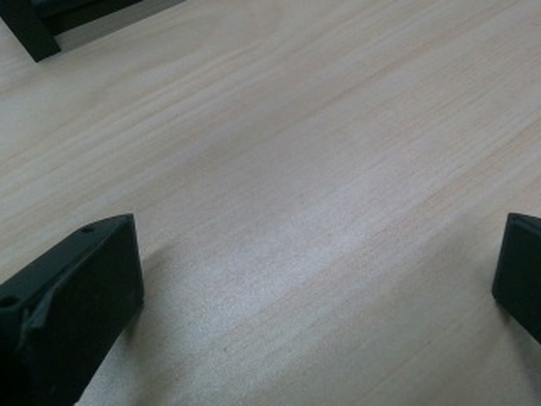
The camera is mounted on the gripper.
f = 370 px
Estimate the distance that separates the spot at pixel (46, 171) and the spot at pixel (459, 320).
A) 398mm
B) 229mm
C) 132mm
C
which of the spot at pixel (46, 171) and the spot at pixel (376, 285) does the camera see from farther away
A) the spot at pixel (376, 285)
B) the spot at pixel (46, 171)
B
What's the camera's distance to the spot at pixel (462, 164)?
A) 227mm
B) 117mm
B
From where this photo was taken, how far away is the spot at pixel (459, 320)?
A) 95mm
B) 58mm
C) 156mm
A
